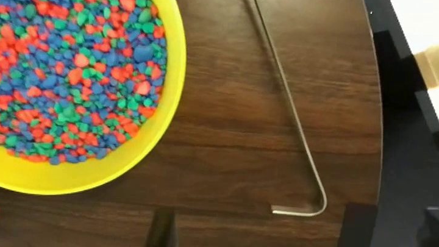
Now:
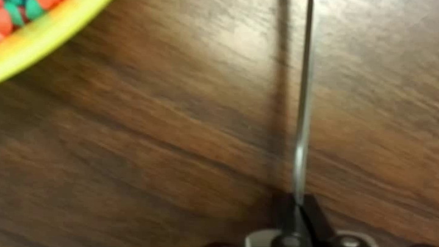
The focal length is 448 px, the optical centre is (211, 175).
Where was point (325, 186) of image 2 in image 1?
[290, 140]
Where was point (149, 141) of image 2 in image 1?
[200, 146]
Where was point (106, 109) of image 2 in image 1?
[177, 138]
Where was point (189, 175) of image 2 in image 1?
[223, 155]
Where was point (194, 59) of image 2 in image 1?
[208, 103]
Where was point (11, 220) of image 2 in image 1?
[152, 199]
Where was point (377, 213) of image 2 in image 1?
[321, 144]
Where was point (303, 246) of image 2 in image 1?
on the gripper
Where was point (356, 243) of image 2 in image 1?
on the gripper
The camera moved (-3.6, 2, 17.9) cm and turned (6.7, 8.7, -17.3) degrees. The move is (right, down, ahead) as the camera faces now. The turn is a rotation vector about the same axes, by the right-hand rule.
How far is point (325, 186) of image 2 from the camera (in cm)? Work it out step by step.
Same point in image 1: (290, 140)
Lens distortion: small
Without the rotation = (290, 140) rotated by (-6.7, -8.7, 17.3) degrees = (221, 206)
Disparity in x = 221 - 325 = -104 px
Pixels from centre = 221 - 211 = 10 px
Depth = (focal length · move right - pixels from centre · move ahead) / disparity = (448 · (-3.6) - 10 · 17.9) / (-104) = (-1612.8 - 179) / (-104) = -1791.8 / (-104) = 17.2 cm
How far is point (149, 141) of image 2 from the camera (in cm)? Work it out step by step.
Same point in image 1: (200, 146)
Lens distortion: small
Without the rotation = (200, 146) rotated by (-6.7, -8.7, 17.3) degrees = (134, 185)
Disparity in y = 185 - 141 = 44 px
Pixels from centre = 185 - 175 = 10 px
Depth = (focal length · move down - pixels from centre · move ahead) / disparity = (448 · 2 - 10 · 17.9) / 44 = (896 - 179) / 44 = 717 / 44 = 16.3 cm
